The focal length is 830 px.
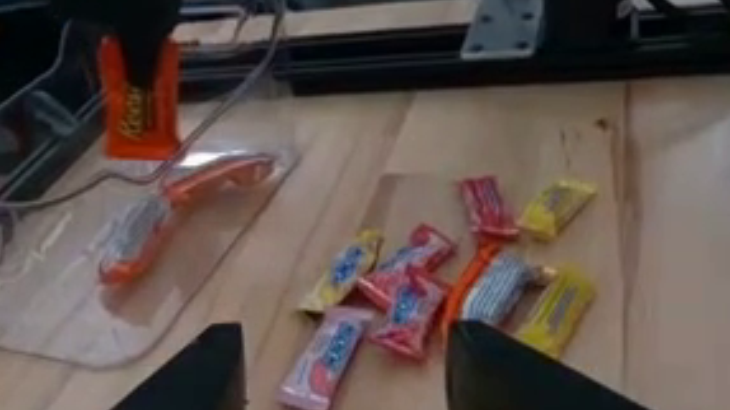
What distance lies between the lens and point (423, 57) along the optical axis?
61.2cm

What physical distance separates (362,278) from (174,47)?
15.6 centimetres

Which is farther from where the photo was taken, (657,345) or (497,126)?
(497,126)

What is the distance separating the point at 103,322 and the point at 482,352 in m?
0.370

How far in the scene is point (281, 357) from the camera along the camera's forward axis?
0.387 m

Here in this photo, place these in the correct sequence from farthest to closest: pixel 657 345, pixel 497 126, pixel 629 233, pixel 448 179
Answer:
pixel 497 126 > pixel 448 179 > pixel 629 233 > pixel 657 345

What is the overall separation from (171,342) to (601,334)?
20.4cm

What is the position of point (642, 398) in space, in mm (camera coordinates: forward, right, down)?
(339, 108, 76)

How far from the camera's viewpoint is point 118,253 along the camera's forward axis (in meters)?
0.445

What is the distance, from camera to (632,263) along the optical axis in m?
0.410

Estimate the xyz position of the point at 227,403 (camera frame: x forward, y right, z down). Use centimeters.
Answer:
(8.3, -1.4, 2.0)

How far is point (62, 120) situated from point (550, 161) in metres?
0.351

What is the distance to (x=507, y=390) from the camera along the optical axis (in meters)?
0.085

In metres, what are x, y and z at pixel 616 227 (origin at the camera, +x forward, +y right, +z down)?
(0.435, 0.125, 0.012)

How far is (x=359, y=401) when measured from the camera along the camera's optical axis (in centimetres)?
35.8

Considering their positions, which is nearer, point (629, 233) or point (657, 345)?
point (657, 345)

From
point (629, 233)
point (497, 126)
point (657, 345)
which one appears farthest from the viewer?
point (497, 126)

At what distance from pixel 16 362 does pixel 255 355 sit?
0.133 m

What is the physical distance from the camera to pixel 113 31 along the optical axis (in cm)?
40.0

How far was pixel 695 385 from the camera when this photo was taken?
34.2 centimetres

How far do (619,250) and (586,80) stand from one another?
7.59 inches

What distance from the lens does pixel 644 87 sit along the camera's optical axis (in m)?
0.558
